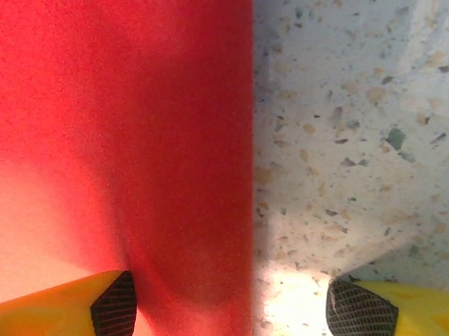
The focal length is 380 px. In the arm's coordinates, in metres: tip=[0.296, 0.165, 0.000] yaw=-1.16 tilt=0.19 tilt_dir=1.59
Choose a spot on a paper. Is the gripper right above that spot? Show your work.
Paper: pixel (92, 107)
Spot straight below the gripper: (243, 289)
Error right in the picture: about -0.030 m
Error up in the picture: about 0.047 m
Picture right, in the arm's axes = (cos(yaw), sin(yaw)) = (cos(-1.16), sin(-1.16)) = (0.399, -0.917)
Picture up, in the arm's axes = (-sin(yaw), cos(yaw)) = (0.917, 0.399)
Move = error right * picture right + error up * picture up = -0.030 * (0.399, -0.917) + 0.047 * (0.917, 0.399) = (0.031, 0.046) m
New position = tip + move = (0.296, 0.165) + (0.031, 0.046) = (0.327, 0.211) m
Length of the move = sqrt(0.031^2 + 0.046^2) = 0.055 m
Lined up (within 0.02 m)? 0.055 >= 0.02, so no
